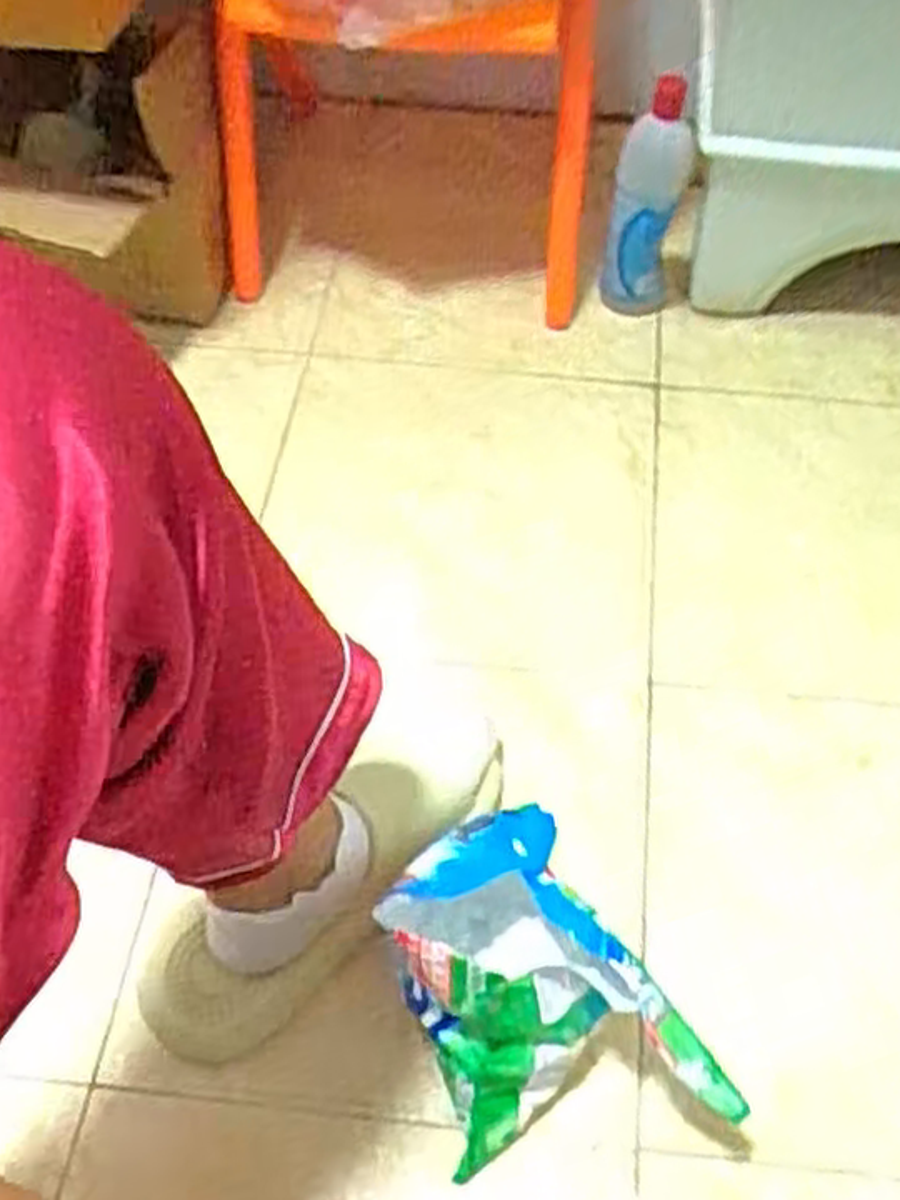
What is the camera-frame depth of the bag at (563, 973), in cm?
63.2
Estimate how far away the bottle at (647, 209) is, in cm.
98.4
